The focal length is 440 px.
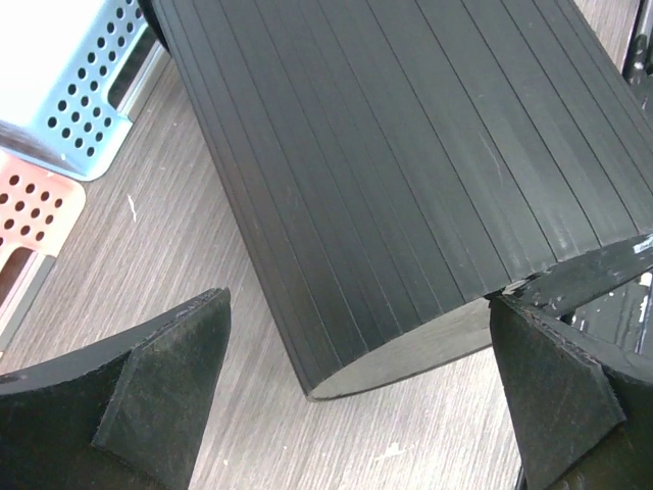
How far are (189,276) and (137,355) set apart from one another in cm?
29.0

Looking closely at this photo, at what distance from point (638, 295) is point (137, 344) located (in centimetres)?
40.4

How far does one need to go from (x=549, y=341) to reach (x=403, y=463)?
11.03 inches

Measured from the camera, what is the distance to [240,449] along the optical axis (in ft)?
1.117

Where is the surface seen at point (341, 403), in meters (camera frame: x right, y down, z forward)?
(0.012, 0.125, 0.346)

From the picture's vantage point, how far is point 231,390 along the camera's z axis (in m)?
0.351

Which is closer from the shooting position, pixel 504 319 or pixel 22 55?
pixel 504 319

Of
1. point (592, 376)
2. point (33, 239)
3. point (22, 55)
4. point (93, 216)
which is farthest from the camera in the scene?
point (93, 216)

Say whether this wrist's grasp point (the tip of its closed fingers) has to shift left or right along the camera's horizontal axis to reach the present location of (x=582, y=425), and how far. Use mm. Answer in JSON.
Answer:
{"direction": "right", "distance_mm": 39}

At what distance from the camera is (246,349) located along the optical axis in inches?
14.09

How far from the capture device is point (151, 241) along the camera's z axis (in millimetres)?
381

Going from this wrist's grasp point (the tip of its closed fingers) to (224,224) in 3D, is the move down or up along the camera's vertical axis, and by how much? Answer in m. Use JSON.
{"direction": "up", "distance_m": 0.037}

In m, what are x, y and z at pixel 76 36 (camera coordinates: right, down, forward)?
(-0.180, -0.151, 0.334)

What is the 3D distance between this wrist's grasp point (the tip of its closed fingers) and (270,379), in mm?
227

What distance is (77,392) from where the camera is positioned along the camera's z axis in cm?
7.4

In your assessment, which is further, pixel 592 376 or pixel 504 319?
pixel 504 319

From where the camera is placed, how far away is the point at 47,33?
13.10 inches

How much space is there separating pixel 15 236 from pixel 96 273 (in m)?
0.060

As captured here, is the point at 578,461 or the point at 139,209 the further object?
the point at 139,209

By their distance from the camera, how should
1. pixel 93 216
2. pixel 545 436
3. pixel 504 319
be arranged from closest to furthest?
pixel 545 436
pixel 504 319
pixel 93 216

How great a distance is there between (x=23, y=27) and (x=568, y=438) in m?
0.412

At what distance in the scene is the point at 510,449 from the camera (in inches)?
13.13

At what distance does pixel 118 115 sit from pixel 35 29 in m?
0.081

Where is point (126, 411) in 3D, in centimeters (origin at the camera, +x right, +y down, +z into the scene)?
(-3.8, 3.2, 8.8)

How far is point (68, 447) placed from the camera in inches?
2.84

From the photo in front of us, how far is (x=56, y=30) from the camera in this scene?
334 millimetres

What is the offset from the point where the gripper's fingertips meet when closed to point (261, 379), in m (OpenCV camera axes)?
(-0.061, 0.087, 0.203)
